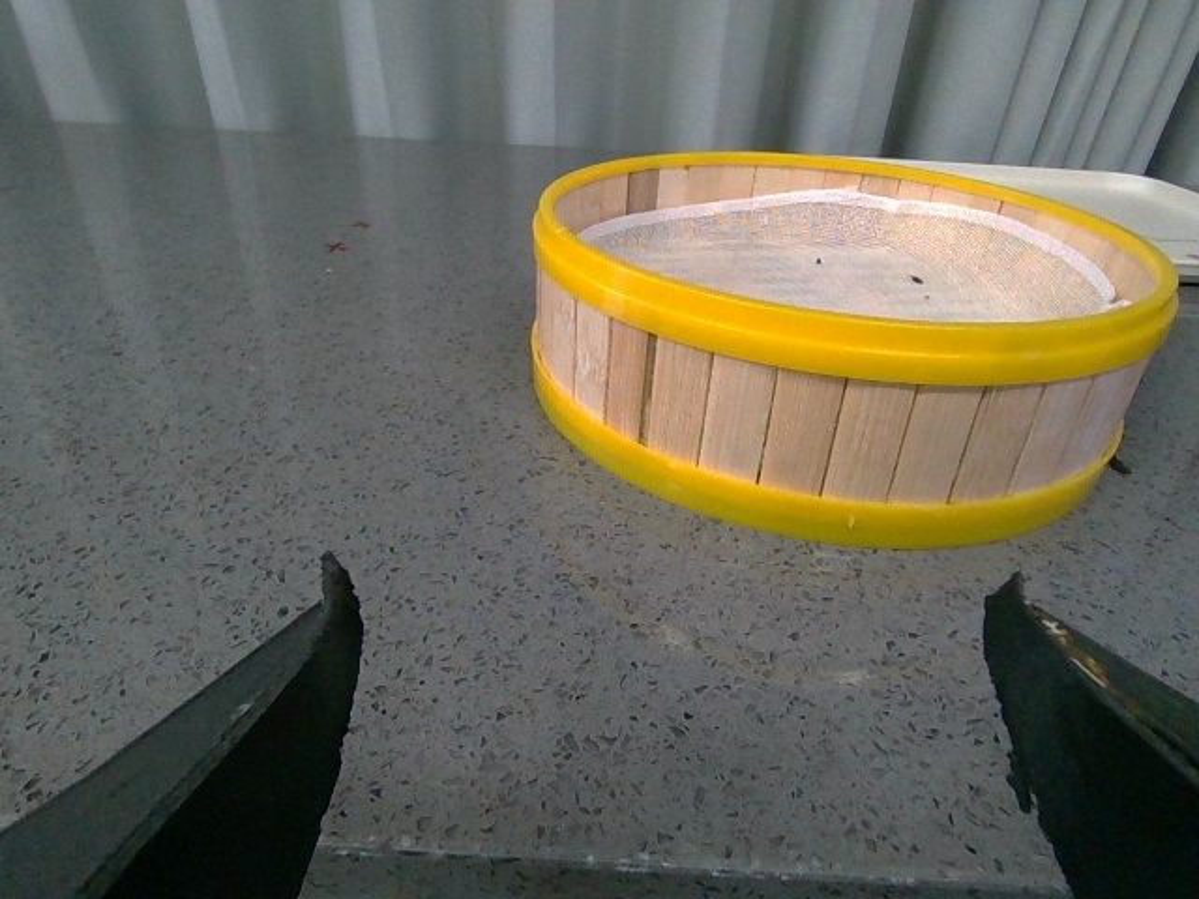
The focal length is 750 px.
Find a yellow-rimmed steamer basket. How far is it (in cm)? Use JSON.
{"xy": [855, 429], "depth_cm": 19.8}
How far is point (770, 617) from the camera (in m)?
0.19
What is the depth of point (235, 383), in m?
0.29
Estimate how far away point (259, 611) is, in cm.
18.5
